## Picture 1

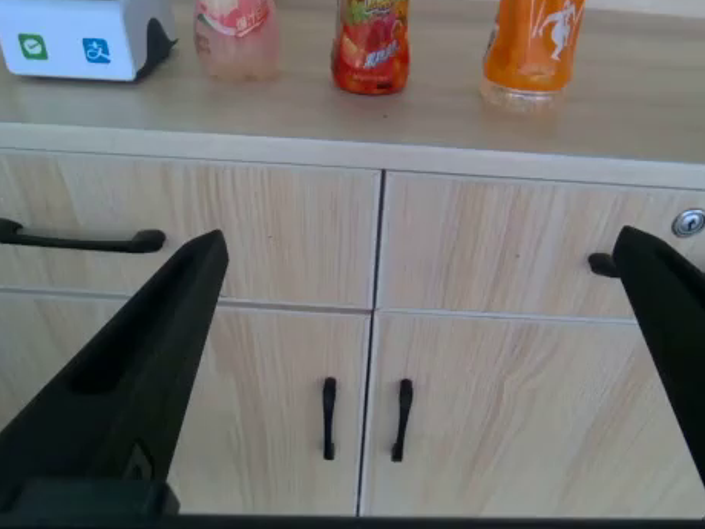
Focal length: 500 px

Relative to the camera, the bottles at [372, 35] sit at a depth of 33.1 cm.
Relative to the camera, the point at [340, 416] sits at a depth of 47.8 cm.
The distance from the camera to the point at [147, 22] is 36.4 cm.
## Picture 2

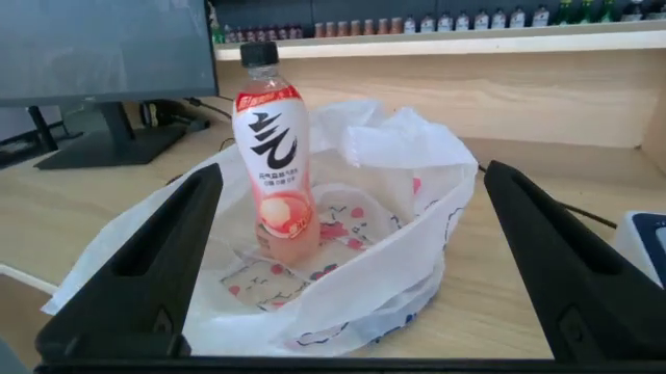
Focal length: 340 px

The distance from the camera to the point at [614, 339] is 6.6 cm.
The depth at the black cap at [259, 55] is 25.5 cm.
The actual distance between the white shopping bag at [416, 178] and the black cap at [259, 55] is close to 18.3 cm.
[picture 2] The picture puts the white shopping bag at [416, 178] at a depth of 33.5 cm.
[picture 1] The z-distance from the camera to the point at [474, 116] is 34.1 cm.
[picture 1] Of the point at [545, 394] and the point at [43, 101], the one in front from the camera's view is the point at [43, 101].
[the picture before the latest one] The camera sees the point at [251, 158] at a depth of 30.3 cm.
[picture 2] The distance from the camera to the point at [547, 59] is 47.7 cm.
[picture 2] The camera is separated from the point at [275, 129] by 26.5 cm.
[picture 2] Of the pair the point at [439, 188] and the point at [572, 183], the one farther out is the point at [572, 183].
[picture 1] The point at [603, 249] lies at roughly 32.8 cm from the camera.
